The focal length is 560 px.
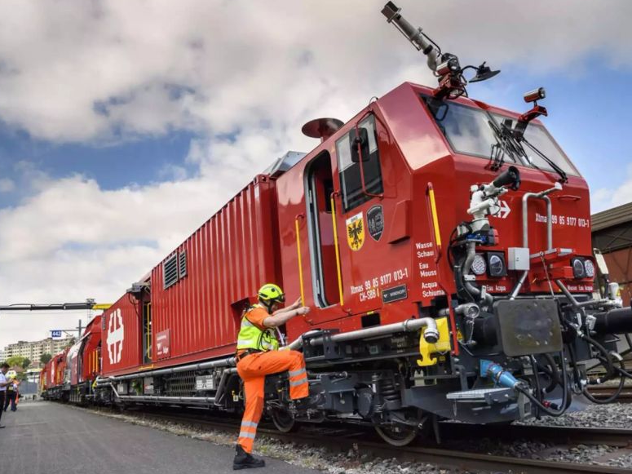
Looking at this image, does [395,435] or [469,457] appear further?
[395,435]

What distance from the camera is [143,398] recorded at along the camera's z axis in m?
10.9

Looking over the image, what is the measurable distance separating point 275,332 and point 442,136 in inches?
115

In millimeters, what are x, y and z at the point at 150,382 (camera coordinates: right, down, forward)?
(-3143, 2758, 10790)

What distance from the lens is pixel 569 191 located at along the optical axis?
5224mm

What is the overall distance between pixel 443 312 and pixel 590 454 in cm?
183

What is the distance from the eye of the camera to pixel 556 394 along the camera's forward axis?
181 inches

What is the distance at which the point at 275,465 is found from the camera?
203 inches

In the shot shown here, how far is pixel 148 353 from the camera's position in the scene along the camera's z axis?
38.6 ft

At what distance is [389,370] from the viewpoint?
481cm

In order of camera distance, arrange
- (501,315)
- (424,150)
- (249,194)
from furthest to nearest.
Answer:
(249,194) → (424,150) → (501,315)

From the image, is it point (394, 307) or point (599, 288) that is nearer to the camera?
point (394, 307)

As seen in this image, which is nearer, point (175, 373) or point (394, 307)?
point (394, 307)

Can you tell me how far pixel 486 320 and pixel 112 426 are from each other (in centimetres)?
847

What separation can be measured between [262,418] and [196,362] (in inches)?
52.8

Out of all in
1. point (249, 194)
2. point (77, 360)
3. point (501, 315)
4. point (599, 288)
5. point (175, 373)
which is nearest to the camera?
point (501, 315)

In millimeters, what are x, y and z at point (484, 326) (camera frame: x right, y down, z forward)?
(1250, 664, 4124)

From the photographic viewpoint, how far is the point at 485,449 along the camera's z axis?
5.00 meters

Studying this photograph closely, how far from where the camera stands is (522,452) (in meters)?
4.77

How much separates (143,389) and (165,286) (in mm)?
2268

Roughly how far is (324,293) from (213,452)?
2189 mm

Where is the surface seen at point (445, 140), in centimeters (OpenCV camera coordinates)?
(108, -80, 467)

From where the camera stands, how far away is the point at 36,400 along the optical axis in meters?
43.2
